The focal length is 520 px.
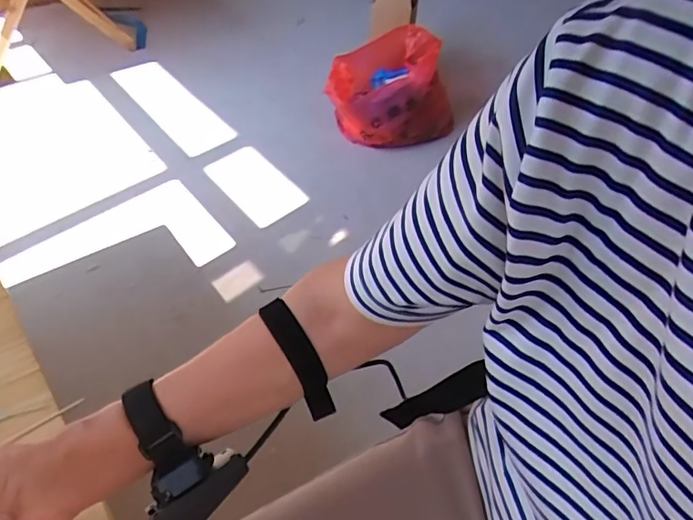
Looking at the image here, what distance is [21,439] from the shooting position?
18.85 inches

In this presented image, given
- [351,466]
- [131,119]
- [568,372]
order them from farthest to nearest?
[131,119] → [351,466] → [568,372]

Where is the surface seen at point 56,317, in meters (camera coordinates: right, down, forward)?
(-0.637, 0.127, 1.138)

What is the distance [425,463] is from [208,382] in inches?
8.64

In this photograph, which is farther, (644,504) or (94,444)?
(94,444)

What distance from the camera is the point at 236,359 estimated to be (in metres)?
0.374

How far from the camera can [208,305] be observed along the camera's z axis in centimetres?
122.1

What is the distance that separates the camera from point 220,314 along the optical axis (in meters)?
1.204

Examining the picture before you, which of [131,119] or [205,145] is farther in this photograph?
[205,145]

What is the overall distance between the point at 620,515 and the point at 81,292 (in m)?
1.214

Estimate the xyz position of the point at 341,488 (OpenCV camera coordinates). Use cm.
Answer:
(-0.5, 20.9, 47.4)

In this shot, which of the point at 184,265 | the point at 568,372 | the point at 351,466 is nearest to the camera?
the point at 568,372

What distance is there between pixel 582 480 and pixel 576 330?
9.1 cm

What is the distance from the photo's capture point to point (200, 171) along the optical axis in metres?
1.556

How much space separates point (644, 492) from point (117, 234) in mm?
1382

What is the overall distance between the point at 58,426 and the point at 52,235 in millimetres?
997

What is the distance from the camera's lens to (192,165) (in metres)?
1.549

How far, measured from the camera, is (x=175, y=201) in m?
1.460

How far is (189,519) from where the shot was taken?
1.131 feet

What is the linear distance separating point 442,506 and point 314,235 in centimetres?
103.3

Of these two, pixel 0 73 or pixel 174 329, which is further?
pixel 0 73

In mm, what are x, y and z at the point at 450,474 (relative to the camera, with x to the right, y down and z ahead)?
(92, 189, 455)

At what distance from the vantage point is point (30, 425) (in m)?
0.487
